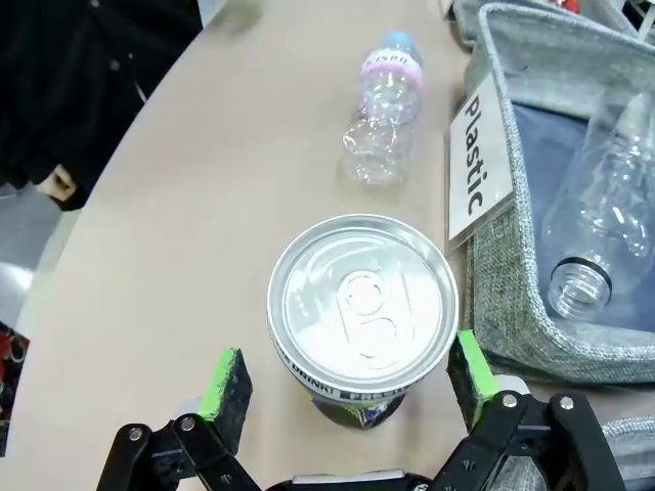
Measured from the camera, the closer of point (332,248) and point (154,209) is point (332,248).
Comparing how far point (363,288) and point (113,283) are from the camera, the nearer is point (363,288).
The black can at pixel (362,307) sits 3.9 inches from the camera.
